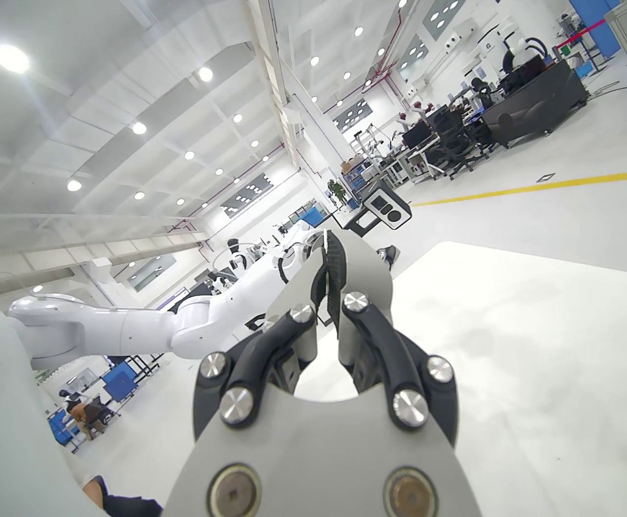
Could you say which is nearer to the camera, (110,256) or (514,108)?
(514,108)

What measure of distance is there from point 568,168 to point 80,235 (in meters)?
7.505

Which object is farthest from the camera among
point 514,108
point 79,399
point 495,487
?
point 79,399

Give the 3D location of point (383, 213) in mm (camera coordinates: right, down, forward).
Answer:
(90, -43, 315)

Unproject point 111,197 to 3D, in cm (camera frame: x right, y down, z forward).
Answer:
(-403.7, -94.3, 435.4)

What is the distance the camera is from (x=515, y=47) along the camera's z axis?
2793mm

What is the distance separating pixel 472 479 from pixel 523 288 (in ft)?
0.951

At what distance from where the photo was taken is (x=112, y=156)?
141.97 inches

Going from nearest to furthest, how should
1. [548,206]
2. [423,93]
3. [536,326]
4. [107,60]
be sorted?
1. [536,326]
2. [548,206]
3. [107,60]
4. [423,93]

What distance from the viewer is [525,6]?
445.7 centimetres

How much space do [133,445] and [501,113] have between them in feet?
23.340

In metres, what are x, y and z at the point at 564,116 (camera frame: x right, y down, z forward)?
(3.325, -1.727, 2.891)

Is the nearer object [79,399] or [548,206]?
[548,206]

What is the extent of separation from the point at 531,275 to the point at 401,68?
8.630 meters

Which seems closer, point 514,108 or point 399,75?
point 514,108

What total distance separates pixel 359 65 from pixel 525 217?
6.305 m

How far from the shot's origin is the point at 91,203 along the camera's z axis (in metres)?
4.101

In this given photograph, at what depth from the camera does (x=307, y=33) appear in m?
4.020

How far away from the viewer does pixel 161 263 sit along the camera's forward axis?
20.825 ft

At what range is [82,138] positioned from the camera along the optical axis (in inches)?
115.01

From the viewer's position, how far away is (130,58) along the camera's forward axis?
8.249ft

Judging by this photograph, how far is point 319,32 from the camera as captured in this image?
4.167 m

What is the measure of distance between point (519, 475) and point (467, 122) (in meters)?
5.641
